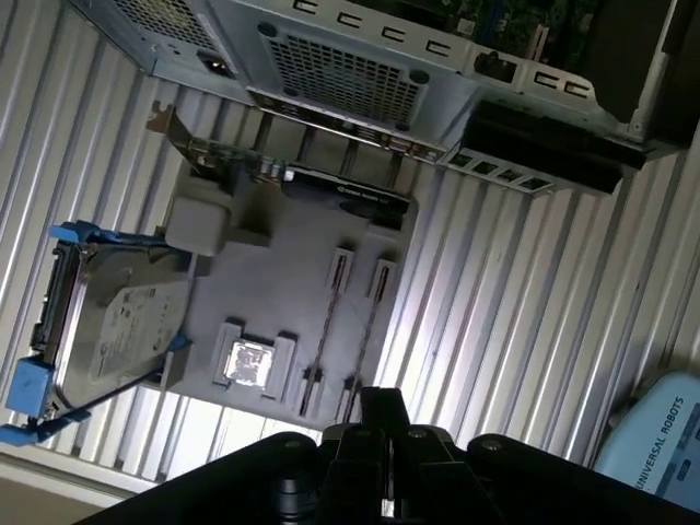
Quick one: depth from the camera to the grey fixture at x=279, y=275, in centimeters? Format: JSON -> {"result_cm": 37}
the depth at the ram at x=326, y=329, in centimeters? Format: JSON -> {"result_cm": 37}
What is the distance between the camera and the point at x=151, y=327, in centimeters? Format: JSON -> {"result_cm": 31}
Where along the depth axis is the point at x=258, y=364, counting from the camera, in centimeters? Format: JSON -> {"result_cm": 36}
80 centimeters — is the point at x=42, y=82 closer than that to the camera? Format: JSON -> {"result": true}
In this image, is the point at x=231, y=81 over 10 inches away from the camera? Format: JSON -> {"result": true}
